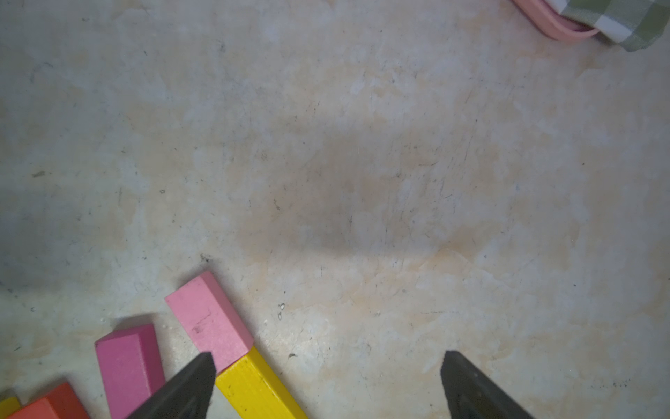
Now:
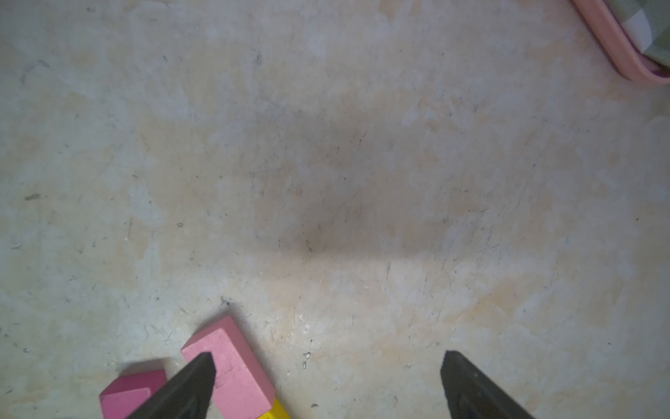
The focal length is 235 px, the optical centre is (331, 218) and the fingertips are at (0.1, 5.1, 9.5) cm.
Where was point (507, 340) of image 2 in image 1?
[471, 285]
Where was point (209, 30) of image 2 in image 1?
[180, 28]
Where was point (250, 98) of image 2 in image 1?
[217, 80]
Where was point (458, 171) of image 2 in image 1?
[405, 130]
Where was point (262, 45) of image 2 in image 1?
[225, 36]
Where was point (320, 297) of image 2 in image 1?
[290, 251]
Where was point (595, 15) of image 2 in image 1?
out of view
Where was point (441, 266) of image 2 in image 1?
[400, 217]
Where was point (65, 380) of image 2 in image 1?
[66, 336]
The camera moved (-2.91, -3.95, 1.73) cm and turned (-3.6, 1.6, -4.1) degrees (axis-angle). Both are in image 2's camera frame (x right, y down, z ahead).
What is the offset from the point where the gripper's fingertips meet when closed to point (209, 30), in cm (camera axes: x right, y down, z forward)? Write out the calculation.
In image 1: (180, 28)
Lens distortion: small, but non-square pixels can throw off triangulation
Depth by eye ≈ 13.1 cm
Right of the camera ≈ -6.8 cm
Down from the camera ≈ -9.8 cm
From the fingertips = (right, down, depth) - fingertips = (-6.8, -9.8, 13.1) - (0.1, 5.1, 9.5) = (-6.9, -14.9, 3.6) cm
If I closed now, would that point be between the fingertips? no
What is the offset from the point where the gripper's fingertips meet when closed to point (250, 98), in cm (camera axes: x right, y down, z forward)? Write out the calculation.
In image 1: (217, 80)
Lens distortion: small
Corrected for the turn = (217, 80) rotated by (3.6, -1.6, 4.1) degrees = (215, 49)
Disparity in y = 49 - 98 = -49 px
Pixels from centre = 49 - 218 = -169 px
Depth = (focal length · move down - pixels from centre · move ahead) / disparity = (235 · (-3.95) - (-169) · 1.73) / (-49) = (-928.25 - (-292.37)) / (-49) = -635.88 / (-49) = 13.0 cm
Right of the camera ≈ -4.5 cm
Down from the camera ≈ -6.2 cm
From the fingertips = (right, down, depth) - fingertips = (-4.5, -6.2, 13.0) - (0.1, 5.1, 9.5) = (-4.6, -11.3, 3.5) cm
If I closed now, would that point be between the fingertips? no
